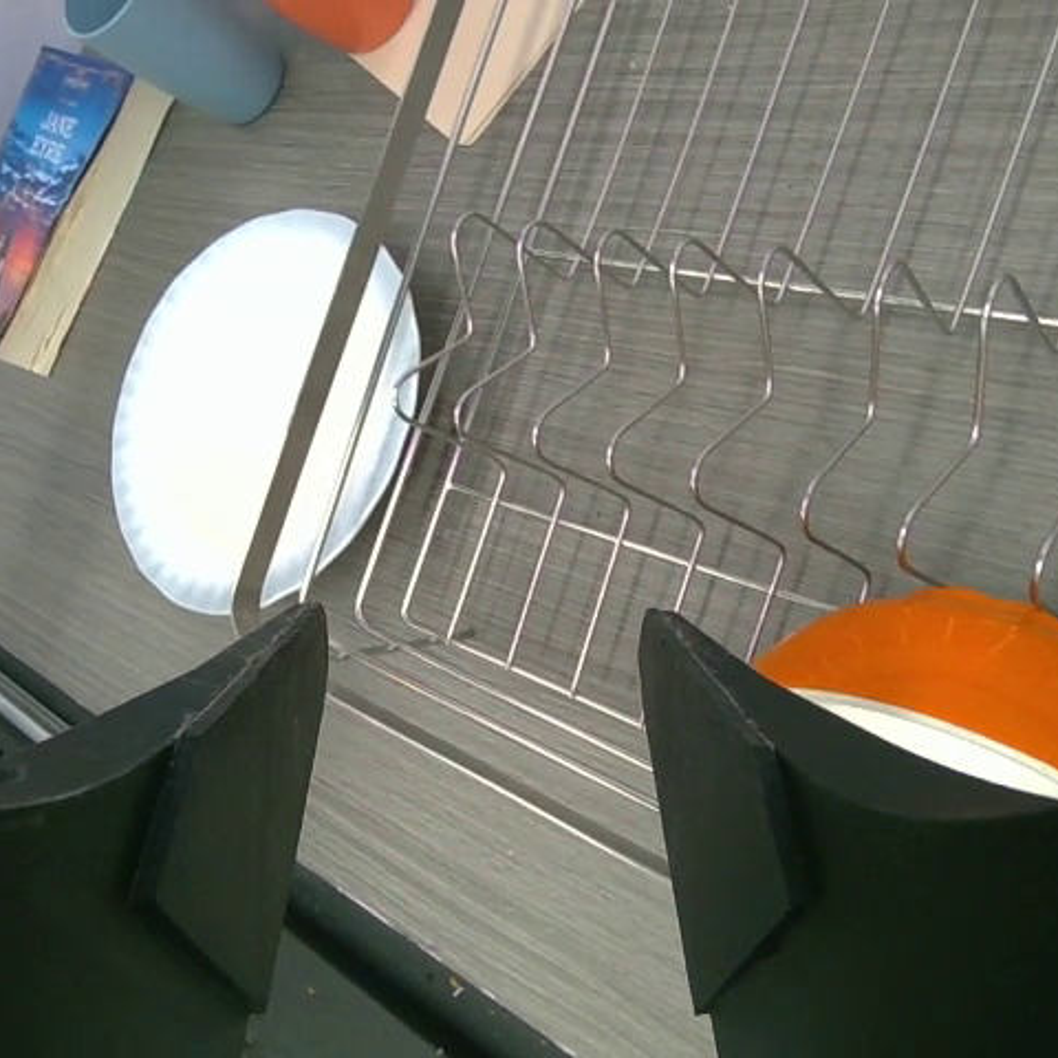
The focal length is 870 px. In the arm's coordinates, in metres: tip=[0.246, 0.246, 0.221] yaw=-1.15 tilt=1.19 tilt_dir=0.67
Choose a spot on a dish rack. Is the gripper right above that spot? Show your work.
Dish rack: pixel (812, 287)
Going straight down, the gripper lands at: (774, 694)
Gap right in the picture ~ 0.028 m
Gap up in the picture ~ 0.155 m
Picture right, in the arm's axes = (cos(yaw), sin(yaw)) = (cos(-1.15), sin(-1.15)) = (0.408, -0.913)
Picture up, in the arm's axes = (-sin(yaw), cos(yaw)) = (0.913, 0.408)
Move = gap right * picture right + gap up * picture up = 0.028 * (0.408, -0.913) + 0.155 * (0.913, 0.408) = (0.153, 0.038) m
New position = tip + move = (0.246, 0.246) + (0.153, 0.038) = (0.399, 0.284) m
Length of the move = sqrt(0.153**2 + 0.038**2) = 0.158 m
Lined up (within 0.02 m)? 0.158 >= 0.02, so no
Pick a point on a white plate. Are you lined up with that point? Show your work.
White plate: pixel (223, 351)
Going straight down, the gripper lands at: (774, 694)
Gap right in the picture ~ -0.275 m
Gap up in the picture ~ 0.190 m
Picture right, in the arm's axes = (cos(yaw), sin(yaw)) = (cos(-1.15), sin(-1.15)) = (0.408, -0.913)
Picture up, in the arm's axes = (-sin(yaw), cos(yaw)) = (0.913, 0.408)
Move = gap right * picture right + gap up * picture up = -0.275 * (0.408, -0.913) + 0.190 * (0.913, 0.408) = (0.061, 0.329) m
New position = tip + move = (0.246, 0.246) + (0.061, 0.329) = (0.307, 0.575) m
Length of the move = sqrt(0.061**2 + 0.329**2) = 0.335 m
Lined up (within 0.02 m)? 0.335 >= 0.02, so no
